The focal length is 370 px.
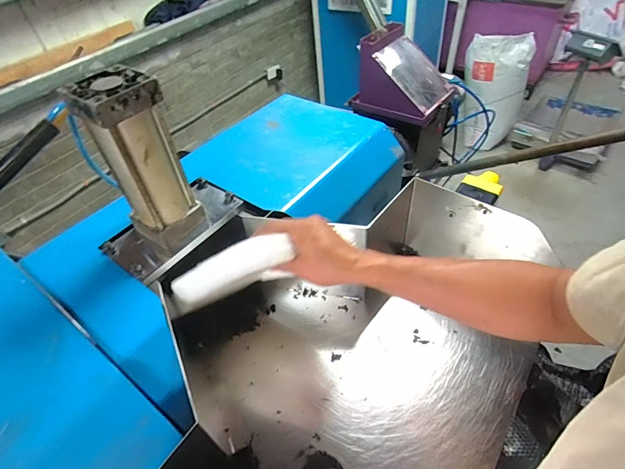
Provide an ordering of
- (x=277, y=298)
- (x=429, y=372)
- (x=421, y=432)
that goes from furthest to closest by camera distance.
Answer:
(x=277, y=298)
(x=429, y=372)
(x=421, y=432)

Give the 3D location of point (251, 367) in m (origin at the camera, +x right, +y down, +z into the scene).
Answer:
(-0.125, 0.272, 0.773)

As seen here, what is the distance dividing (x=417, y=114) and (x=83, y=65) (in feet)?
4.633

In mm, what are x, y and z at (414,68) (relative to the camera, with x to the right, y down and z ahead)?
(338, -549, 1214)

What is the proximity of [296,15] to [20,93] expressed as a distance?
1794mm

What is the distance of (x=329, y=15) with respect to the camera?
2387 millimetres

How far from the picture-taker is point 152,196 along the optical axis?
574 mm

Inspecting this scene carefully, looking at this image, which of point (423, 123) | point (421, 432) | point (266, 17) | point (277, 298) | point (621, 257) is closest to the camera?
point (621, 257)

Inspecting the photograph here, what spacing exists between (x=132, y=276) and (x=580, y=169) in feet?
8.939

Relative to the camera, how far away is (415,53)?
124.7cm

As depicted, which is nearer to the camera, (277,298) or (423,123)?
(277,298)

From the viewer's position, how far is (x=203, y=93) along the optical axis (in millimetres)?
2304

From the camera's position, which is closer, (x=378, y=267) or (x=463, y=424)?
(x=378, y=267)

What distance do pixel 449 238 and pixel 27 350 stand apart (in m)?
0.735

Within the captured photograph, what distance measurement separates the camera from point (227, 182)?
73.2 cm

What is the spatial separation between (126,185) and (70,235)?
199 millimetres

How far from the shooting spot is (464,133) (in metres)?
2.560

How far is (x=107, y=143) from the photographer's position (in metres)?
0.505

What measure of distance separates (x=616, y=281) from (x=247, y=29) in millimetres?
2477

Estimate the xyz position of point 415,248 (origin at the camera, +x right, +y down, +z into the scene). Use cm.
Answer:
(23.9, 3.3, 86.1)

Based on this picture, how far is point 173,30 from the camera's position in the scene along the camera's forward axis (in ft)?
5.991

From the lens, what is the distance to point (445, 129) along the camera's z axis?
1.525m

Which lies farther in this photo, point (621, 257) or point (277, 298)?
point (277, 298)
